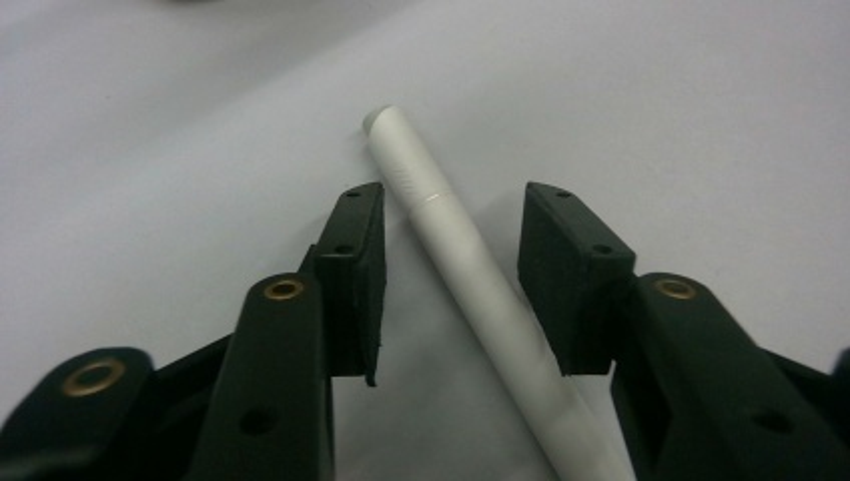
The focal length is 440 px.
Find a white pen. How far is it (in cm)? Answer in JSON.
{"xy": [472, 291], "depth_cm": 9.7}
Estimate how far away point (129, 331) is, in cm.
10.4
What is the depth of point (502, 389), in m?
0.100
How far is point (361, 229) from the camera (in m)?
0.079
